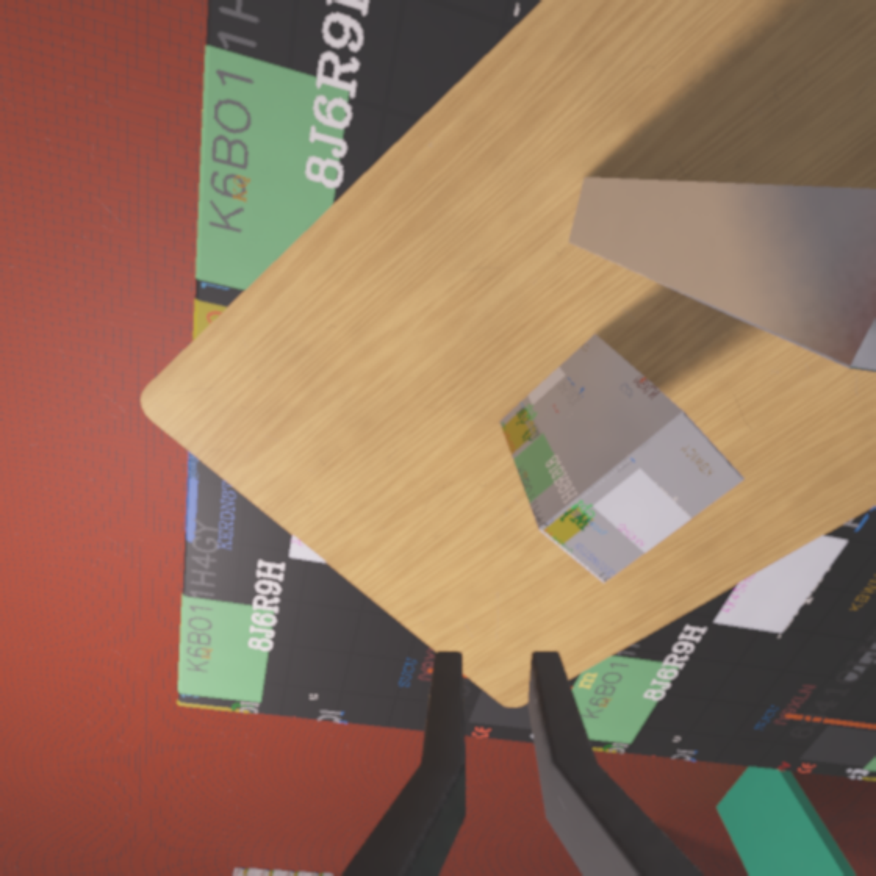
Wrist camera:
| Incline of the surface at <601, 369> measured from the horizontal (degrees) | 90 |
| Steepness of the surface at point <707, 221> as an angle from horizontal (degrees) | 90 |
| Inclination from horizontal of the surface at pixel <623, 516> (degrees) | 0 |
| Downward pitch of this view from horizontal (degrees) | 63 |
